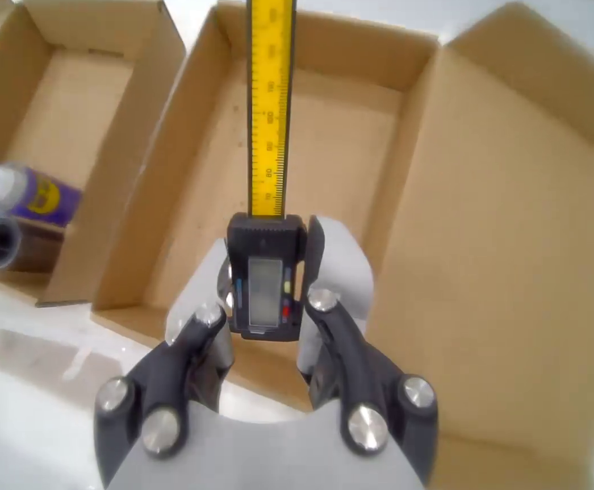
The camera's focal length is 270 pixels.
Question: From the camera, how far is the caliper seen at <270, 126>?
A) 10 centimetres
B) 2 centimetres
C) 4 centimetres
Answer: A)

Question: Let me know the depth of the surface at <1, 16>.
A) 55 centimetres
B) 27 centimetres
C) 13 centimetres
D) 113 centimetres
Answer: B)

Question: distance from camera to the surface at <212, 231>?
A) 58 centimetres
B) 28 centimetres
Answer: B)

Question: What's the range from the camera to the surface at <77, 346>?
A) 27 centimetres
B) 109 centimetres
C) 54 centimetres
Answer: A)

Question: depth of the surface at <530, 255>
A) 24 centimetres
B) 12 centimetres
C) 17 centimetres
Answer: A)

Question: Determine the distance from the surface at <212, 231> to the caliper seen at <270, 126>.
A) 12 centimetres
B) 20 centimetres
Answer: B)

